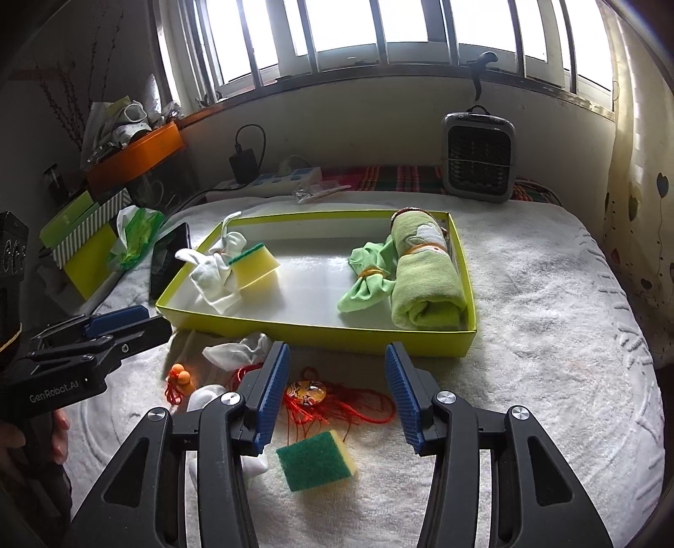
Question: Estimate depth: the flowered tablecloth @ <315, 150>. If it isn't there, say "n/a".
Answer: n/a

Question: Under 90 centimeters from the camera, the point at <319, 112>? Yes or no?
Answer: Yes

